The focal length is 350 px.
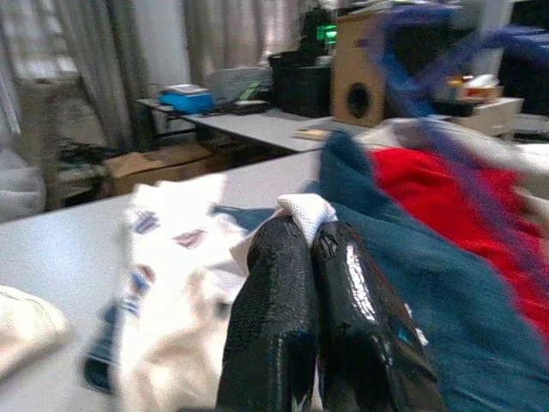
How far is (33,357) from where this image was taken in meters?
0.31

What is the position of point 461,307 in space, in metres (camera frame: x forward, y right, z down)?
(0.216, 0.113, 0.062)

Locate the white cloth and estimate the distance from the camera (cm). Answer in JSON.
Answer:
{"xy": [305, 209], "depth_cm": 9.2}

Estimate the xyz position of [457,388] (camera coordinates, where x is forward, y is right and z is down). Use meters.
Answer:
(0.184, 0.094, 0.095)

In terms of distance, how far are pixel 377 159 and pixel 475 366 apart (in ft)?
0.74

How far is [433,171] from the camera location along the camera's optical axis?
362mm

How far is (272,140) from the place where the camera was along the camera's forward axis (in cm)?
96.3

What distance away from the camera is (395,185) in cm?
35.6

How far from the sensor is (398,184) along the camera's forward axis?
35.6cm

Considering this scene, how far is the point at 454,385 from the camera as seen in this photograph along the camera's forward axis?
186 millimetres

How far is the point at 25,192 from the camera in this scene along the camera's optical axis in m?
1.03

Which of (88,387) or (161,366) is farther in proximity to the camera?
(88,387)

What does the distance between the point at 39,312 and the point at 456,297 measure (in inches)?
14.12

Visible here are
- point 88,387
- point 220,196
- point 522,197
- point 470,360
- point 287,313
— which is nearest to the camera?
point 287,313

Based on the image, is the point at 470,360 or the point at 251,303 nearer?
the point at 251,303

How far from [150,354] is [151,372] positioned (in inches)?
0.44

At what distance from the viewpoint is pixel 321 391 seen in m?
0.07

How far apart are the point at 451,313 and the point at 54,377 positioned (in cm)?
30.8
